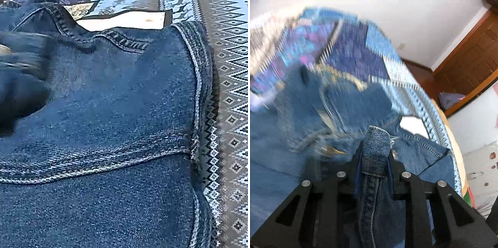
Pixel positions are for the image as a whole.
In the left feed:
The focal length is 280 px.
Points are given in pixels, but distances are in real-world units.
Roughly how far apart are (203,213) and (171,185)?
18mm

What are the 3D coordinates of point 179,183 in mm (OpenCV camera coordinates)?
(23, 24, 114)

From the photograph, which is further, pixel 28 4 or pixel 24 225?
pixel 28 4

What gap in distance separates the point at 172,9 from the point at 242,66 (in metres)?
0.116

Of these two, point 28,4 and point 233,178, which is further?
point 28,4

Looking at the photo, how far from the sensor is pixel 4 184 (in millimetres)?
127

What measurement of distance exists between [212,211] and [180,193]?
20 millimetres

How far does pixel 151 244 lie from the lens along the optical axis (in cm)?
9.9

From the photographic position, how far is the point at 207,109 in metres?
0.157

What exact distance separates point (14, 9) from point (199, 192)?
0.849ft

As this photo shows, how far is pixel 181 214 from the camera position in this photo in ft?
0.350

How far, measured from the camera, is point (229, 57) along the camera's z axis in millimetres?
180

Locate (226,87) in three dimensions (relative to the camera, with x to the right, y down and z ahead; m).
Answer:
(0.061, -0.024, 0.163)

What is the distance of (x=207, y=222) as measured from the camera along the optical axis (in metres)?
0.108

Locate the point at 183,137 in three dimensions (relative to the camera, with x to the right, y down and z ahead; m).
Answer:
(0.027, 0.005, 0.126)

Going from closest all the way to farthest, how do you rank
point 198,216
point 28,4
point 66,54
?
point 198,216
point 66,54
point 28,4

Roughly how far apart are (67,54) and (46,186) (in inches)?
5.23

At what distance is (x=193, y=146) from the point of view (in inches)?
4.89

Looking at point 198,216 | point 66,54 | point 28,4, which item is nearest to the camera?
point 198,216

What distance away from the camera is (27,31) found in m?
0.236

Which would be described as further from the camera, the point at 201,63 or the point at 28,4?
the point at 28,4

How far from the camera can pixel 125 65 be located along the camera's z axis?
19.6 centimetres

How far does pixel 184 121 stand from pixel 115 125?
0.034 m
